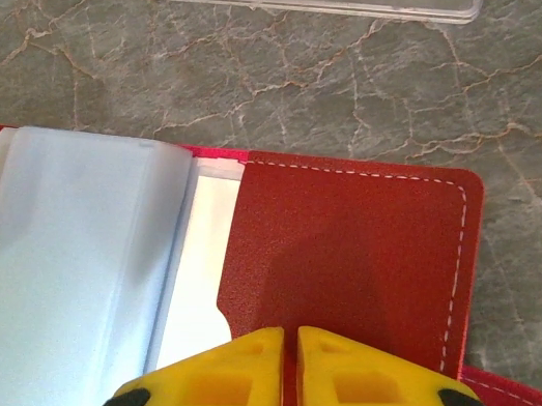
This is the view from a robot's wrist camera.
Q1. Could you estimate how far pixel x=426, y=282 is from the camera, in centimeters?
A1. 8.3

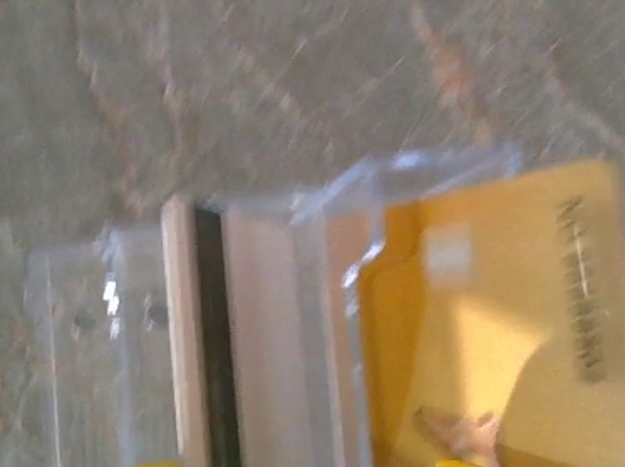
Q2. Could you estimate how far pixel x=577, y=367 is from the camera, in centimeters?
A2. 8.9

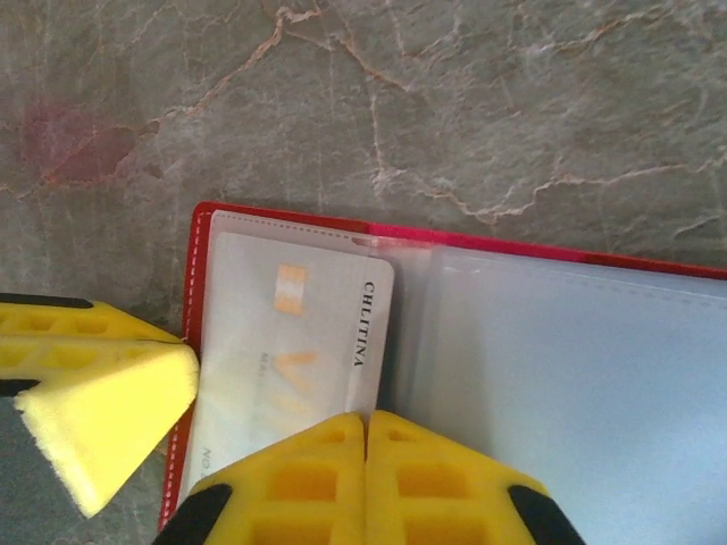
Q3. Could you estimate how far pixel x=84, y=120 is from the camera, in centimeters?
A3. 16.2

